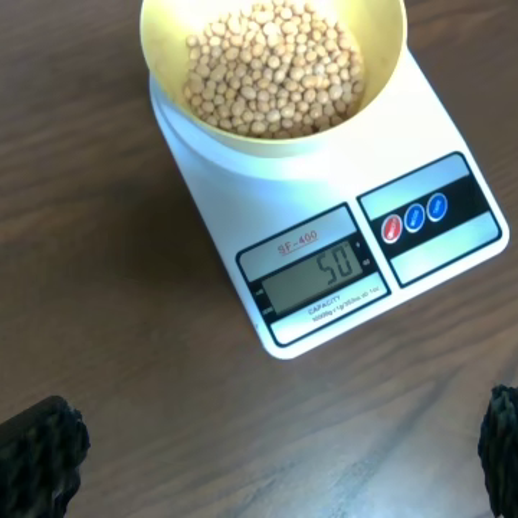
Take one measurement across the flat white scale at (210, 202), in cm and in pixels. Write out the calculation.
True size: about 15.1 cm
Edges: (207, 226), (444, 108)
Size in the image = sqrt((444 - 207)^2 + (226 - 108)^2) = 265 px
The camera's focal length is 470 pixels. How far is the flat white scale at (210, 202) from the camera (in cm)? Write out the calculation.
Distance = focal length * true size / size in the image = 470 * 15.1 / 265 = 26.8 cm
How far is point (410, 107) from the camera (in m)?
0.267
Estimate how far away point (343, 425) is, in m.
0.249
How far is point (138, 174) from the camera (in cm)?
27.7
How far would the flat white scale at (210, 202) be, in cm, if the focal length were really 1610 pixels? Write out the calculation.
Distance = focal length * true size / size in the image = 1610 * 15.1 / 265 = 91.7 cm
